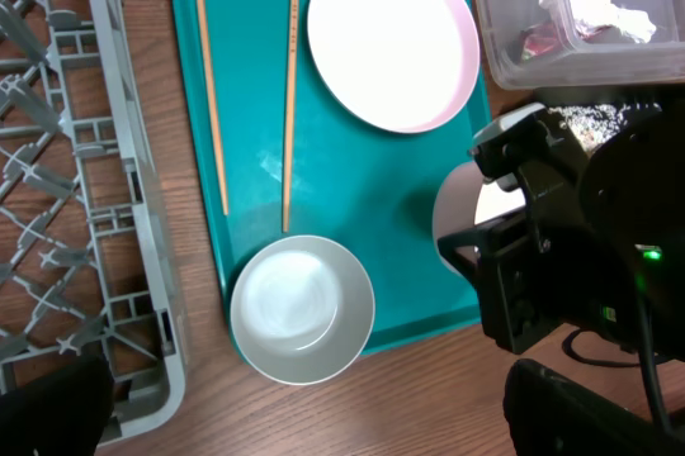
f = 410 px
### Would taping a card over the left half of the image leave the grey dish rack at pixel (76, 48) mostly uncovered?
no

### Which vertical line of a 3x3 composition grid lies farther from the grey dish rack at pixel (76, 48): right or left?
right

